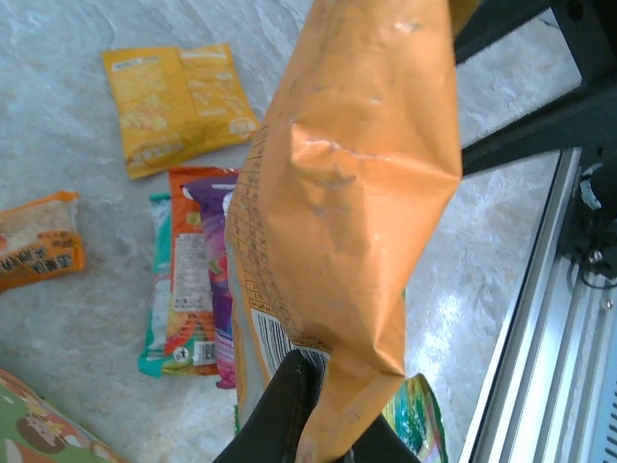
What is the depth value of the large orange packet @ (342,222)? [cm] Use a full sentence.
Along the camera's viewing axis, the large orange packet @ (342,222) is 6.7 cm out.

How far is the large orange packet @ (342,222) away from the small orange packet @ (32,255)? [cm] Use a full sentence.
The estimated distance from the small orange packet @ (32,255) to the large orange packet @ (342,222) is 33.9 cm.

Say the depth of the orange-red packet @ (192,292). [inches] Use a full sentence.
The orange-red packet @ (192,292) is at a depth of 11.4 in.

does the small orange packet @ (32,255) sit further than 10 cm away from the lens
Yes

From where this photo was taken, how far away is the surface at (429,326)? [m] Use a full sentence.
From the viewpoint of this photo, the surface at (429,326) is 0.368 m away.

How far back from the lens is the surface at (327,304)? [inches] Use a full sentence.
The range from the camera to the surface at (327,304) is 2.7 in.

